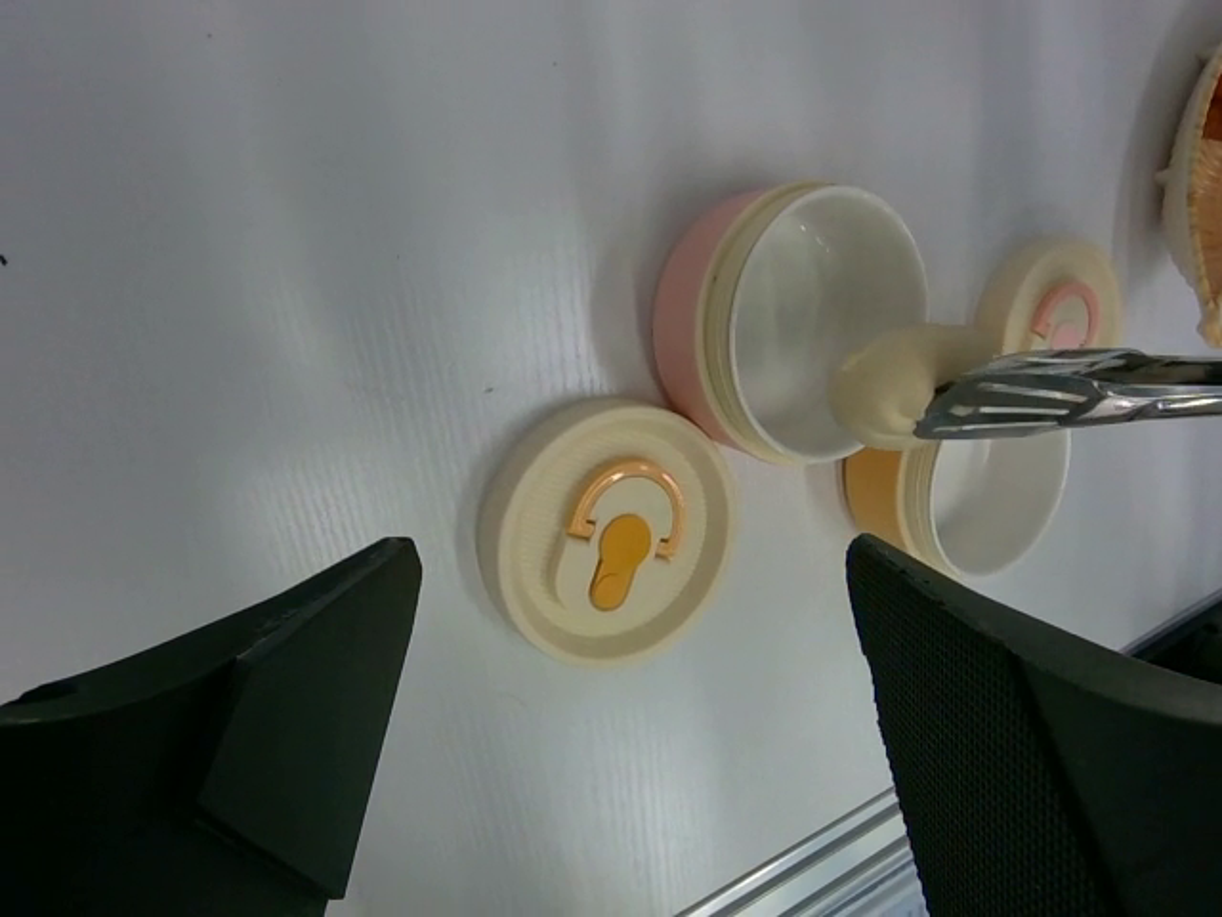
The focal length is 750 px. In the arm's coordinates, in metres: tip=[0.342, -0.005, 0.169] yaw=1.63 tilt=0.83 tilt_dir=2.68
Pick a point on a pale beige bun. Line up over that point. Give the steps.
Pale beige bun: at (884, 386)
Where the gripper would land: (436, 450)
Error right in the image: about 0.147 m
Error up in the image: about 0.022 m
Image right, in the arm's axes = (cos(yaw), sin(yaw)) = (cos(1.63), sin(1.63)) = (-0.059, 0.998)
Image up, in the arm's axes = (-sin(yaw), cos(yaw)) = (-0.998, -0.059)
Move = error right * image right + error up * image up = 0.147 * (-0.059, 0.998) + 0.022 * (-0.998, -0.059) = (-0.031, 0.145) m
Goal = tip + move = (0.342, -0.005) + (-0.031, 0.145) = (0.311, 0.140) m
Distance to move = sqrt((-0.031)^2 + 0.145^2) = 0.148 m
Lined up before moving (within 0.02 m)? 0.148 >= 0.02, so no
